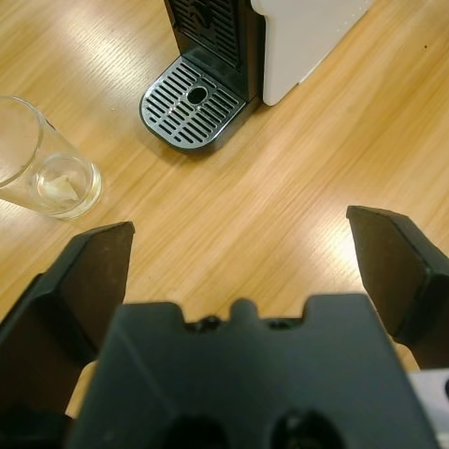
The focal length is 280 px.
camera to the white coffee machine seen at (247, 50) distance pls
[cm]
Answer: 20.0 centimetres
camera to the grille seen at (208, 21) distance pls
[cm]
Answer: 20.0 centimetres
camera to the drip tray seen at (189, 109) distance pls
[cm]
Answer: 25.3 centimetres
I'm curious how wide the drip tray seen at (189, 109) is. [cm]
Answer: 8.6 centimetres
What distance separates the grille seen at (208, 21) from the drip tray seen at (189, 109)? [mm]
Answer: 70 millimetres
